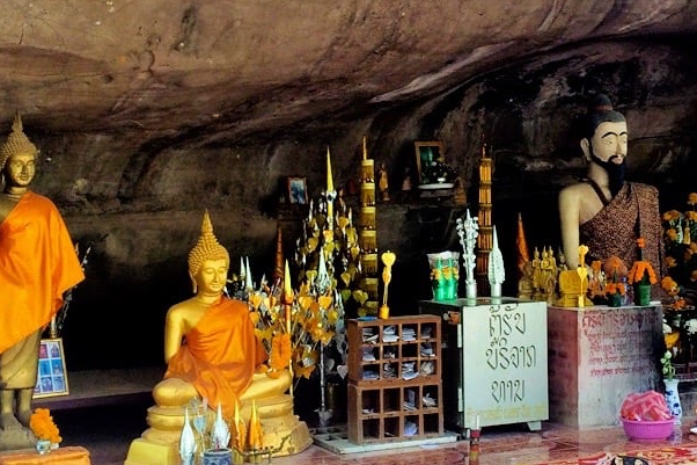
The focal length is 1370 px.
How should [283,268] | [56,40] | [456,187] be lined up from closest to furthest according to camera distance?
[56,40], [283,268], [456,187]

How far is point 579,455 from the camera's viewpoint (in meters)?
6.93

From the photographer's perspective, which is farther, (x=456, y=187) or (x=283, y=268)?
(x=456, y=187)

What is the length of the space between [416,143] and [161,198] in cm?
167

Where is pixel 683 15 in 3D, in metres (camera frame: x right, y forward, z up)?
(2.03, 8.11, 1.31)

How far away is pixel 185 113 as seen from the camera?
744 centimetres

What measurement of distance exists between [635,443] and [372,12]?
2655 millimetres

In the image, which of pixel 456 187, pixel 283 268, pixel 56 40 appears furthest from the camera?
pixel 456 187

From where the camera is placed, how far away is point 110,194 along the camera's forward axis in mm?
8085

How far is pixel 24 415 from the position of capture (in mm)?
6796

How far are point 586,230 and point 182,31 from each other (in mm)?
3125

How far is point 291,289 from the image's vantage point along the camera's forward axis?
7.58 metres

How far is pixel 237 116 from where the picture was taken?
770 cm

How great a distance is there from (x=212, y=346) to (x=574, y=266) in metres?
2.37

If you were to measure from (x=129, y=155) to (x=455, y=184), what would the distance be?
7.44ft

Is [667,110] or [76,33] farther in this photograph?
[667,110]

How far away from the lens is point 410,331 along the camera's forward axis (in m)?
7.54

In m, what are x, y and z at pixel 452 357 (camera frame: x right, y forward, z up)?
(0.59, 7.80, -0.71)

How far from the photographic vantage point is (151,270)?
862 cm

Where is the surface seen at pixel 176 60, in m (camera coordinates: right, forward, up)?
(-0.84, 6.83, 0.85)

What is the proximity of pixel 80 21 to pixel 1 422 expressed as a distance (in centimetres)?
193

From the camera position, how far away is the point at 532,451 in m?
7.08
